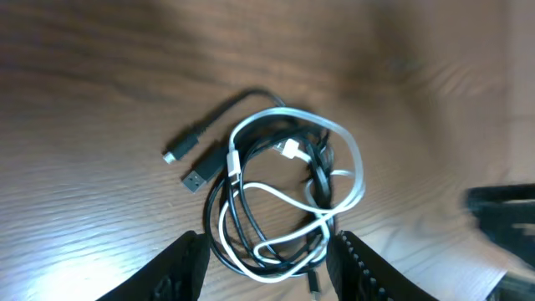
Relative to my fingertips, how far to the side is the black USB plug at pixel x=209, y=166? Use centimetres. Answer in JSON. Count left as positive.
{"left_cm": 4.4}
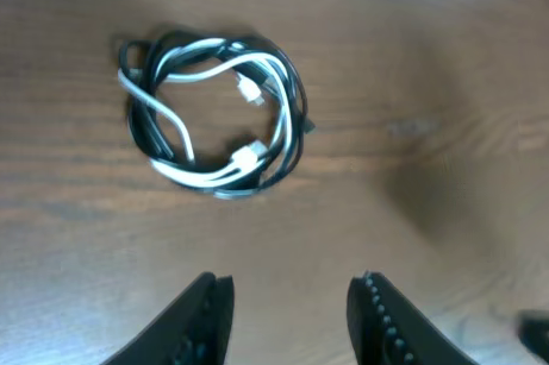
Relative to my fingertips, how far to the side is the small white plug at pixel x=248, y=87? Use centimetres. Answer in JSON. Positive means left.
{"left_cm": 3.6}
